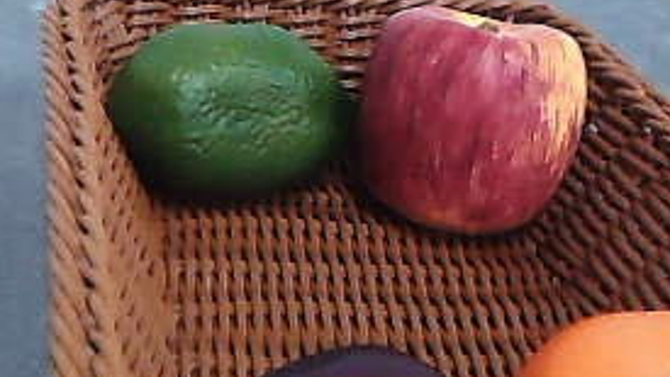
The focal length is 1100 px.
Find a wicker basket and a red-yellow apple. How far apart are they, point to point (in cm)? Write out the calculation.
Wicker basket: pixel (179, 302), depth ≈ 33.1 cm
Red-yellow apple: pixel (471, 98), depth ≈ 33.1 cm
Difference across the image ≈ 10.7 cm
Depth difference = 33.1 - 33.1 = 0.0 cm
Total distance = √(difference across the image² + depth difference²) = √(10.7² + 0.0²) = 10.7 cm
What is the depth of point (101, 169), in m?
0.29
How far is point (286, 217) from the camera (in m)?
0.37
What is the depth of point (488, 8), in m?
0.41
